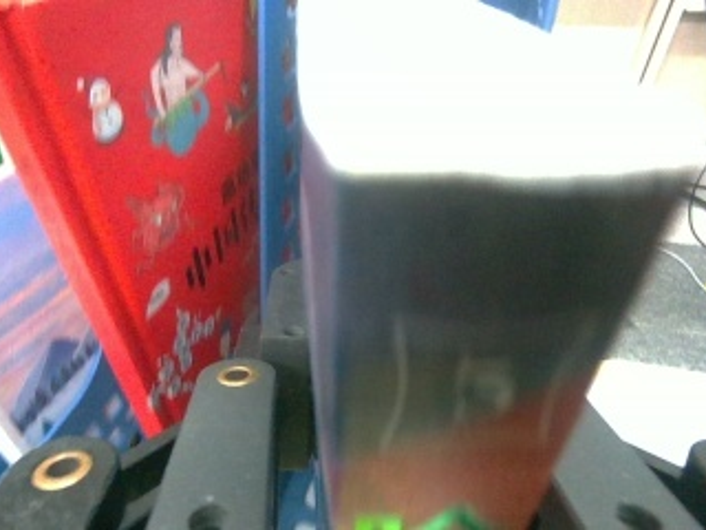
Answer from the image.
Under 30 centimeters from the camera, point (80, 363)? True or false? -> true
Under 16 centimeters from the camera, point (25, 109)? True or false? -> true
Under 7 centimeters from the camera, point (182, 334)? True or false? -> false
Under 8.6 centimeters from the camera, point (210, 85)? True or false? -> false
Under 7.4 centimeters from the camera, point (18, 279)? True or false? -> false
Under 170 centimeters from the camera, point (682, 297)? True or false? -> true
